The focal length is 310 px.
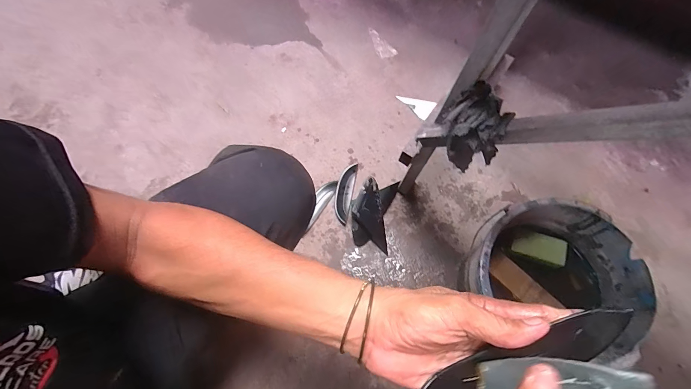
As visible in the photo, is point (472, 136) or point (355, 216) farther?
point (355, 216)

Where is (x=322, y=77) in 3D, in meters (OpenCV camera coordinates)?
(-0.069, -0.346, 0.911)

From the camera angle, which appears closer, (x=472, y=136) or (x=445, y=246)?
(x=472, y=136)

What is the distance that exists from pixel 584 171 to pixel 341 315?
2.804 feet

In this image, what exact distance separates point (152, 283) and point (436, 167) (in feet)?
2.26

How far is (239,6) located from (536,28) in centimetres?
95.0

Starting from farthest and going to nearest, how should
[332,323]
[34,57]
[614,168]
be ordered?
[34,57] → [614,168] → [332,323]

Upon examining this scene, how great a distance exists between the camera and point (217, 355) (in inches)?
24.98

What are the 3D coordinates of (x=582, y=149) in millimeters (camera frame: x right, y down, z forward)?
(639, -120, 826)

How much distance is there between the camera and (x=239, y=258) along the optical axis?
0.850 ft

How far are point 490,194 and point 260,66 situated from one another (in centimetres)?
74.3

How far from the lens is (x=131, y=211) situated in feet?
0.83

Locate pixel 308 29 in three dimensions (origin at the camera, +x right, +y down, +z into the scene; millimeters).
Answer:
(-117, -524, 978)

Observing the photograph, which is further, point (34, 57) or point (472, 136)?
point (34, 57)

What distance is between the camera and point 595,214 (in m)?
0.53

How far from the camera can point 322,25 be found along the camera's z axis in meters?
0.99

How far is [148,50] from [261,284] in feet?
3.50

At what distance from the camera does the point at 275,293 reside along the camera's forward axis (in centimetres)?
25.8

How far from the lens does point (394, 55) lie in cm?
94.0

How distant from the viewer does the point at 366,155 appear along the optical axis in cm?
81.6

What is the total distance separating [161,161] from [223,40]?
436 millimetres

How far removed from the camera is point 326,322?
9.93 inches

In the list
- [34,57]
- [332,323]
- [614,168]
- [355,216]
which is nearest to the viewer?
[332,323]
